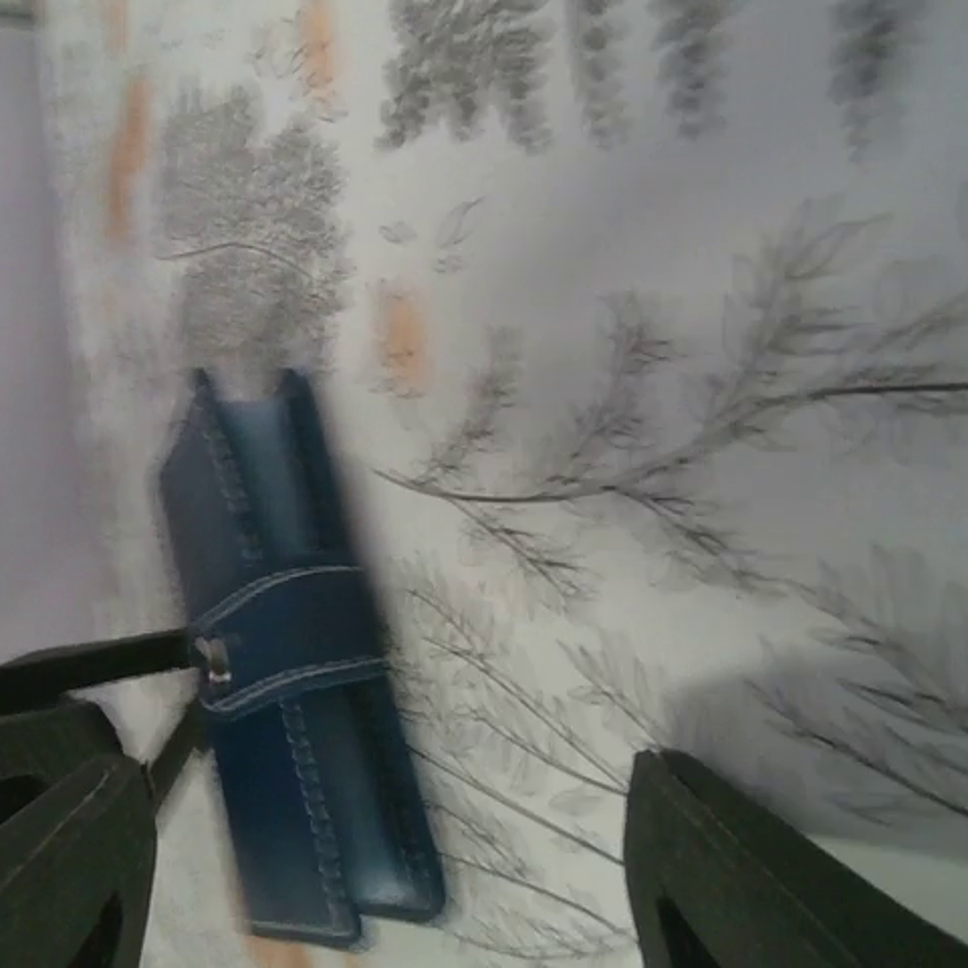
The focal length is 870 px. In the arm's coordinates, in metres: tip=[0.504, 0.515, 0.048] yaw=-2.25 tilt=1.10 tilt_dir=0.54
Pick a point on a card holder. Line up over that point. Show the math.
Card holder: at (335, 858)
Going straight down, the gripper lands at: (589, 751)
Gap right in the picture ~ -0.046 m
Gap up in the picture ~ -0.035 m
Picture right, in the arm's axes = (cos(yaw), sin(yaw)) = (cos(-2.25), sin(-2.25)) = (-0.628, -0.778)
Picture up, in the arm's axes = (-sin(yaw), cos(yaw)) = (0.778, -0.628)
Move = gap right * picture right + gap up * picture up = -0.046 * (-0.628, -0.778) + (-0.035) * (0.778, -0.628) = (0.002, 0.058) m
Target = tip + move = (0.504, 0.515) + (0.002, 0.058) = (0.506, 0.573) m
Distance to move = sqrt(0.002**2 + 0.058**2) = 0.058 m
Lined up to begin with (within 0.02 m)? 0.058 >= 0.02, so no
